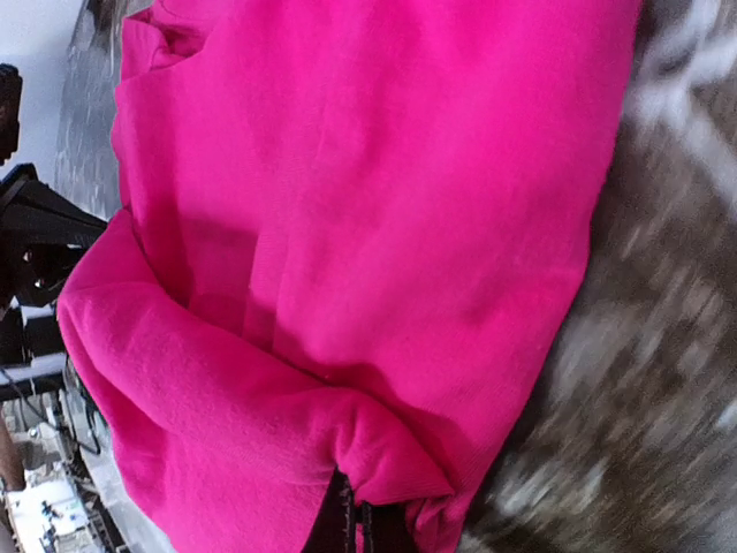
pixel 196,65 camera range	0.132 meters
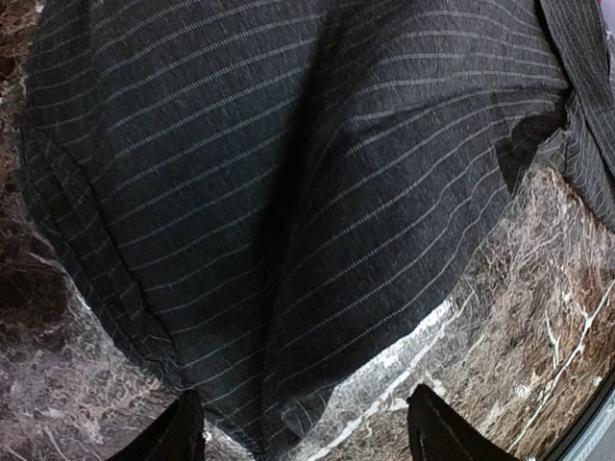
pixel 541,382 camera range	0.219 meters
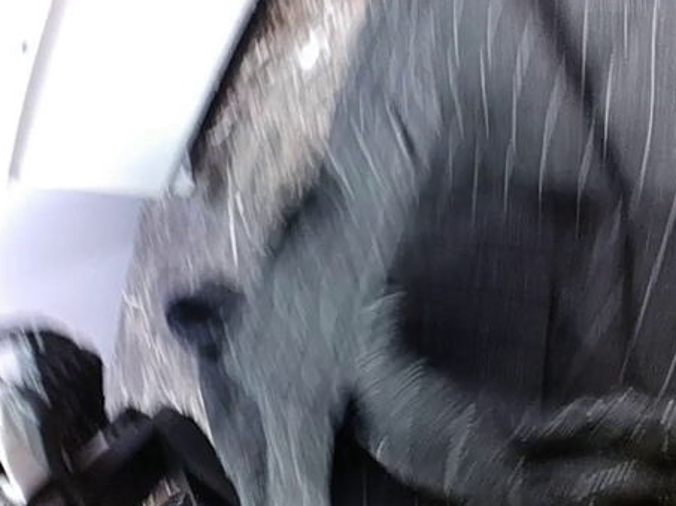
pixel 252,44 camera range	0.398 meters
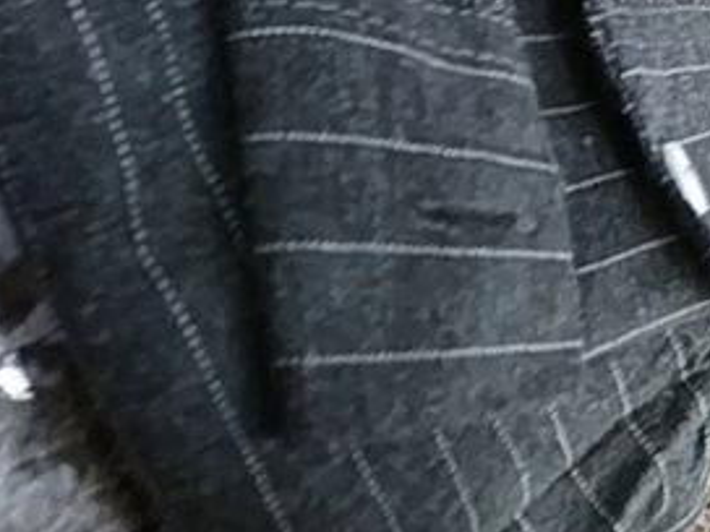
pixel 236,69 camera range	0.089 meters
